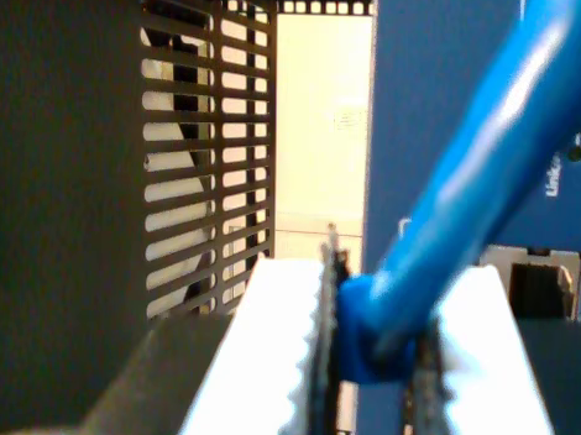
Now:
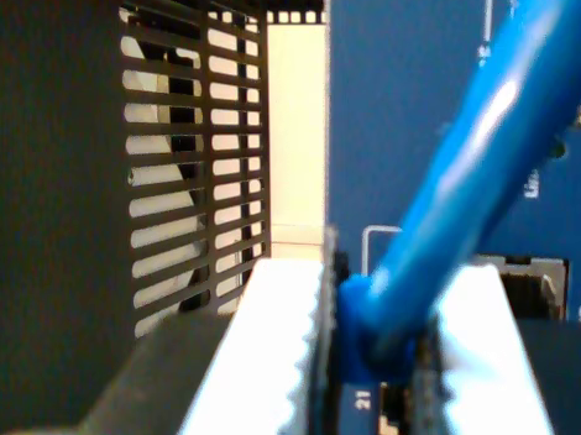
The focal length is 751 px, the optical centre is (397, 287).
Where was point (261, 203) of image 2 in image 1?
[266, 191]
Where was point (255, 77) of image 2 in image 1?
[263, 67]
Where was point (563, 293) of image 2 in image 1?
[577, 282]
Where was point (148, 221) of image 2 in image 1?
[162, 206]
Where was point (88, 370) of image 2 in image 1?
[103, 348]
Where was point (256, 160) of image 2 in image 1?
[262, 148]
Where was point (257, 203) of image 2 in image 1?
[263, 190]
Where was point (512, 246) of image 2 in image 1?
[533, 239]
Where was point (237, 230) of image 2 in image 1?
[243, 217]
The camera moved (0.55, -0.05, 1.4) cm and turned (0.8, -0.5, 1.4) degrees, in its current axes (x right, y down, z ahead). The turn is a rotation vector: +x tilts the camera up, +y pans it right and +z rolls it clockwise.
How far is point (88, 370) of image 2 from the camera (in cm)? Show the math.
Match in image 1: (103, 348)
Lens distortion: small
With the camera's turn undone = (103, 348) rotated by (-0.8, 0.5, -1.4) degrees = (112, 365)
Shift in x = 112 - 88 = 24 px
Pixels from centre = 112 - 397 = -285 px
Depth = (focal length * move right - pixels from centre * move ahead) / shift = (751 * 0.55 - (-285) * 1.4) / 24 = (413.05 - (-399)) / 24 = 812.05 / 24 = 33.8 cm
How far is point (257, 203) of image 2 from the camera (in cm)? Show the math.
Match in image 1: (263, 190)
Lens distortion: small
With the camera's turn undone = (263, 190) rotated by (-0.8, 0.5, -1.4) degrees = (268, 204)
Shift in x = 268 - 257 = 11 px
Pixels from centre = 268 - 397 = -129 px
Depth = (focal length * move right - pixels from centre * move ahead) / shift = (751 * 0.55 - (-129) * 1.4) / 11 = (413.05 - (-180.6)) / 11 = 593.65 / 11 = 54.0 cm
